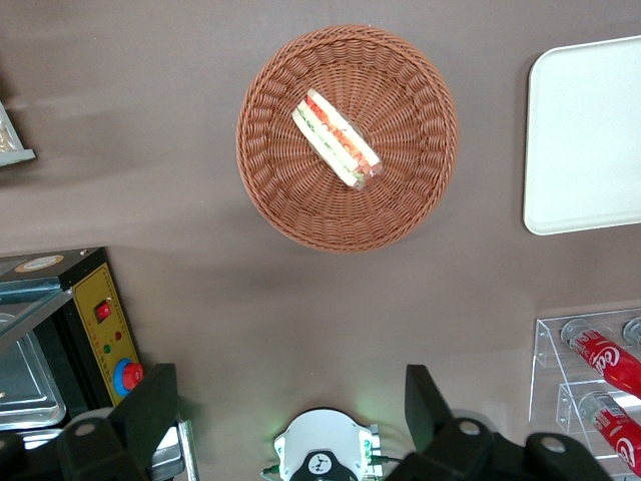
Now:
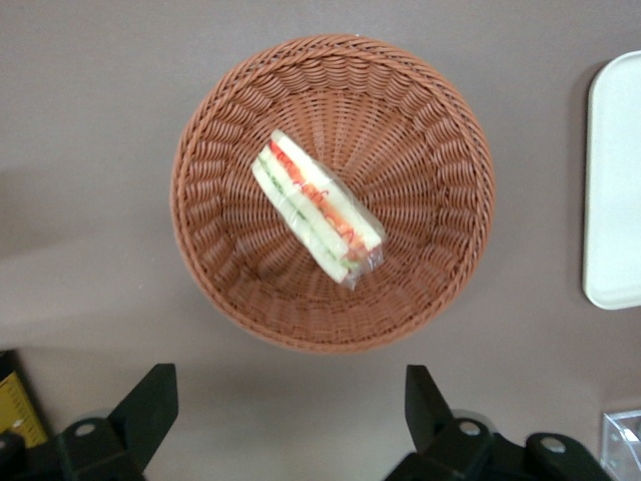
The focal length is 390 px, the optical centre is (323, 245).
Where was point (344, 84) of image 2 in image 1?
[359, 59]
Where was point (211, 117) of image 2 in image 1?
[269, 77]
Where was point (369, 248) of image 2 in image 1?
[371, 164]
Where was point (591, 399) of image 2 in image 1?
[527, 307]
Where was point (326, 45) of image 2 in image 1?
[349, 32]
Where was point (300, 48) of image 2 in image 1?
[332, 33]
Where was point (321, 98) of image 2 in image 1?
[342, 69]
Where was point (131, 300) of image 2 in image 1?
[194, 212]
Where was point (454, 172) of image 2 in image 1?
[431, 126]
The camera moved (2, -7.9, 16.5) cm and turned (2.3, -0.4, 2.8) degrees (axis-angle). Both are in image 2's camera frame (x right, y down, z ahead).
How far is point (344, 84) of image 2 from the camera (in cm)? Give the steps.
Same point in image 1: (359, 59)
Lens distortion: small
With the camera's turn undone = (359, 59) rotated by (-2.3, 0.4, -2.8) degrees = (352, 76)
Shift in x = 352 - 344 = 8 px, too small to triangulate
Depth by eye ≈ 35.1 cm
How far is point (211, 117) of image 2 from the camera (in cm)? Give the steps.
Same point in image 1: (269, 77)
Lens distortion: small
With the camera's turn undone = (269, 77) rotated by (-2.3, 0.4, -2.8) degrees = (265, 98)
Shift in x = 265 - 211 = 54 px
Pixels from centre = 265 - 323 = -58 px
Depth = (focal length * move right - pixels from centre * move ahead) / shift = (390 * 2 - (-58) * 16.5) / 54 = (780 - (-957)) / 54 = 1737 / 54 = 32.2 cm
